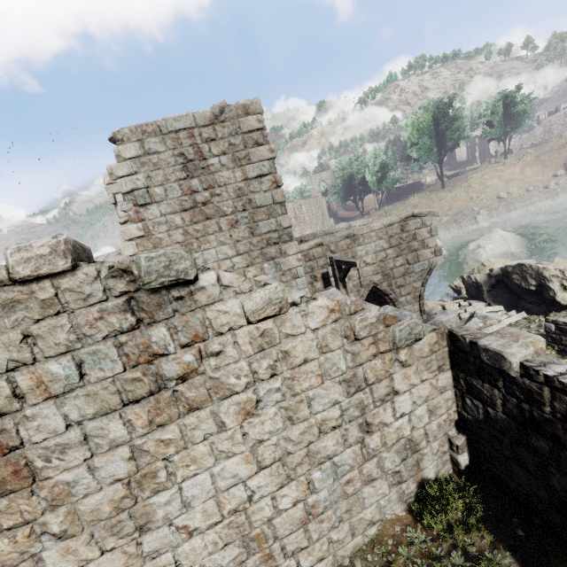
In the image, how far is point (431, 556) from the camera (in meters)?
5.00

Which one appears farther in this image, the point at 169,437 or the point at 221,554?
the point at 221,554

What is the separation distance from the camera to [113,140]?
761cm

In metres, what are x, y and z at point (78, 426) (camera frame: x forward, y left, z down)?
(3.61, 2.61, 1.82)

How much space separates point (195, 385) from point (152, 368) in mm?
635

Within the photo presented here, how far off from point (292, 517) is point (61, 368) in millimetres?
4369

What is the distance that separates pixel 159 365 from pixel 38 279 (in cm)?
174

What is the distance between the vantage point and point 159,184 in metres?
8.04

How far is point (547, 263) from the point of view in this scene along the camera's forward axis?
1116 cm

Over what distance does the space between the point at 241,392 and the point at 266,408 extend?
51cm

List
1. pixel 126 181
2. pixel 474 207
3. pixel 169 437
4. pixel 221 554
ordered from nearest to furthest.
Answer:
1. pixel 169 437
2. pixel 221 554
3. pixel 126 181
4. pixel 474 207

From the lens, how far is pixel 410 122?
38.5 meters

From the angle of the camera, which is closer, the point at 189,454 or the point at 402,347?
the point at 189,454

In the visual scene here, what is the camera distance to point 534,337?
4641 millimetres

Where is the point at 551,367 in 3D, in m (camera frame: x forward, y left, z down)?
(4.26, -4.02, 1.26)

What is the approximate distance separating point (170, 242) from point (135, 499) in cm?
625

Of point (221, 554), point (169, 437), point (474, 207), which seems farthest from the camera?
point (474, 207)

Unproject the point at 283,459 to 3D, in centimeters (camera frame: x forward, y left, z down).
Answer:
(466, 1, 289)

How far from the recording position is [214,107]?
7902 mm

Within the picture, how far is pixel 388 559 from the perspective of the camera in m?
5.18

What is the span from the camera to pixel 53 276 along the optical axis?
3352 millimetres

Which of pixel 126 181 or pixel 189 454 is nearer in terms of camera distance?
pixel 189 454

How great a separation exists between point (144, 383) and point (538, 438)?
6090mm
